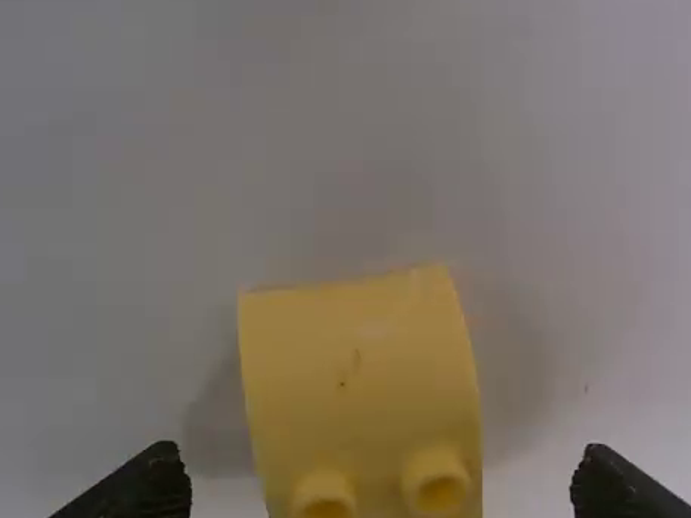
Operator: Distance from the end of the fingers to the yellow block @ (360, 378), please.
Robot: Something like 2.6 centimetres.
